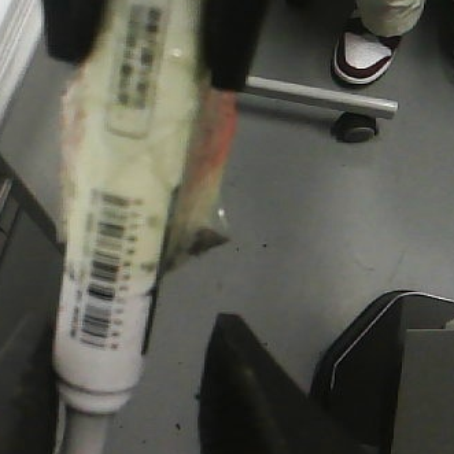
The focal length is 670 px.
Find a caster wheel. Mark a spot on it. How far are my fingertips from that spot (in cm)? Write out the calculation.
Where the fingertips would meet: pixel (132, 362), depth ≈ 11.6 cm
Caster wheel: pixel (357, 124), depth ≈ 114.5 cm
Forward = object depth - fingertip depth = 114.5 - 11.6 = 102.9 cm
Right of the fingertips ≈ 37.6 cm
Down from the fingertips ≈ -11.1 cm
Total distance = √(forward² + right² + down²) = √(102.9² + 37.6² + (-11.1)²) = 110.1 cm
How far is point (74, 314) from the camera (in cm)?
9.6
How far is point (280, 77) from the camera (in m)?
1.231
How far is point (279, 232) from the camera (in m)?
1.122
